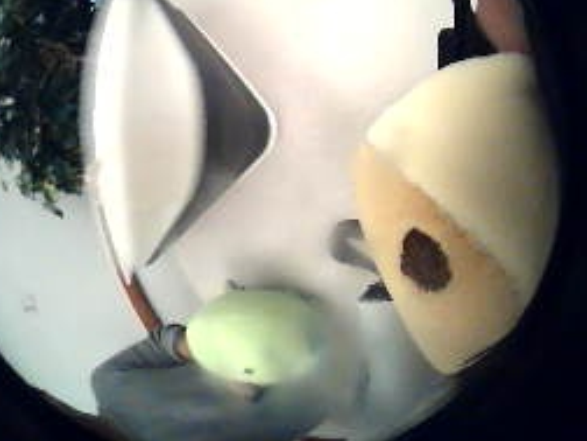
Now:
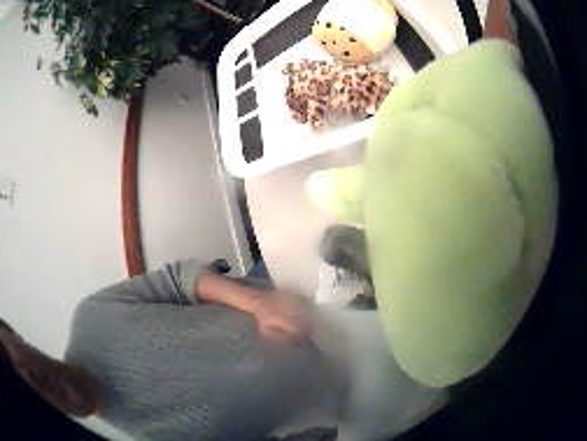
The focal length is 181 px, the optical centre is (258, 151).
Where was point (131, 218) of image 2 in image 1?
[133, 291]
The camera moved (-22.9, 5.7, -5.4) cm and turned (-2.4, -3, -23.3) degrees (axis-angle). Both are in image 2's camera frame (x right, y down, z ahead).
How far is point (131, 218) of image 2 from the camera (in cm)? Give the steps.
In image 1: (133, 291)
Lens distortion: too large to triangulate
Depth by eye ≈ 86.4 cm
